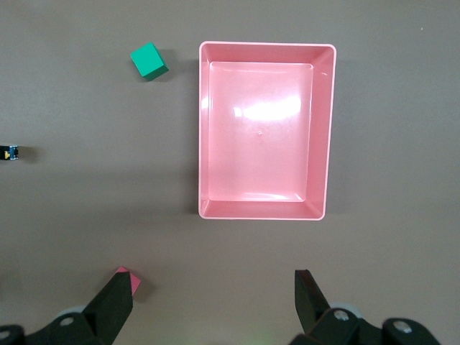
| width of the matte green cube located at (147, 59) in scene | 5 cm. |
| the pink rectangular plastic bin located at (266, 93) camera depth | 59 cm. |
